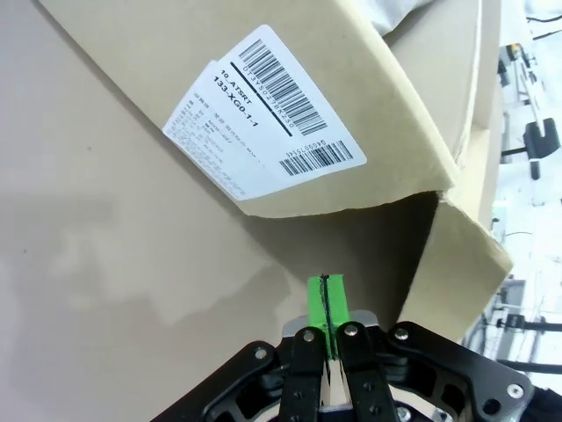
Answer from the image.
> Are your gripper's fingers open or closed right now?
Your gripper is closed, with its green fingertips together.
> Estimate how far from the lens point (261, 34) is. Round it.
0.07 m
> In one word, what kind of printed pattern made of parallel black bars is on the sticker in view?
Barcode
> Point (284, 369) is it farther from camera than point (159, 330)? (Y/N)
N
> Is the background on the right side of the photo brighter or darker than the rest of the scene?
The background on the right is brighter and looks washed out.
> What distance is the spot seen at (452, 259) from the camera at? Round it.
0.11 m
